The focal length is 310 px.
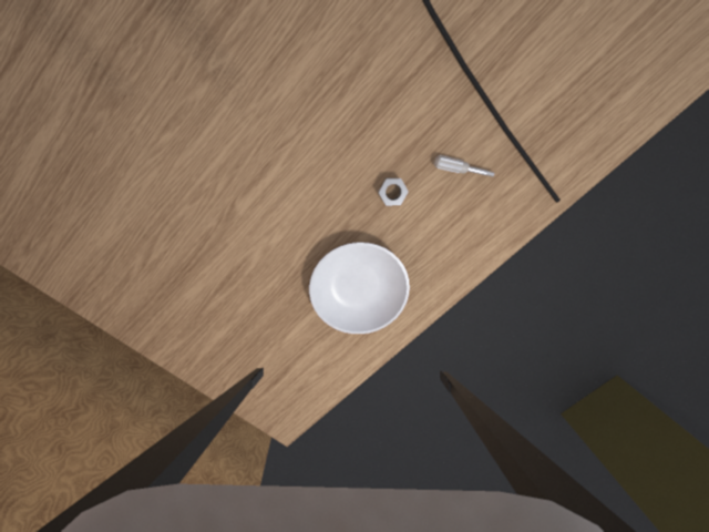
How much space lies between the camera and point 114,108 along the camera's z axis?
1.176ft

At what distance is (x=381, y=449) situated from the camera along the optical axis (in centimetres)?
142.5

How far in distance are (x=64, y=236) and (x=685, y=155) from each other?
162.5 cm

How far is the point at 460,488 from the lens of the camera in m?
1.540

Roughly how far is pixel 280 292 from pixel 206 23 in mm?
321

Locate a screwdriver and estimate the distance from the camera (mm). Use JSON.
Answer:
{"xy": [458, 166], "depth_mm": 385}

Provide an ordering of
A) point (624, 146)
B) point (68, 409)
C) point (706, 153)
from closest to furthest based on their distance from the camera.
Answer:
1. point (624, 146)
2. point (68, 409)
3. point (706, 153)

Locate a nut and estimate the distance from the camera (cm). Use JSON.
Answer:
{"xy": [400, 194], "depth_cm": 39.5}

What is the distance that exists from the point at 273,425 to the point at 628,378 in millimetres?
1567

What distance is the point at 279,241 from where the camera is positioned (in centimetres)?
42.2

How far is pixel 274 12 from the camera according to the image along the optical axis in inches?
13.19

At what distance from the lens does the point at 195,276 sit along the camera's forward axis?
433 millimetres

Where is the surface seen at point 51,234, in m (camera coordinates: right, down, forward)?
(-0.390, -0.041, 0.404)

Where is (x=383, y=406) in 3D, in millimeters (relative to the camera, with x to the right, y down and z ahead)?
(125, 598, 1338)

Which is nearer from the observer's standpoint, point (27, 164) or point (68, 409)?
point (27, 164)

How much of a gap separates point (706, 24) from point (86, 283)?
0.827 meters

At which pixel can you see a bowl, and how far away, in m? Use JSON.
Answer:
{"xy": [359, 288], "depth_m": 0.447}

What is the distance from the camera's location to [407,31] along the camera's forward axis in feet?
1.137

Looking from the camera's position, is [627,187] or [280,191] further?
[627,187]

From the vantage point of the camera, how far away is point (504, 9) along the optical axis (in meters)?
0.344
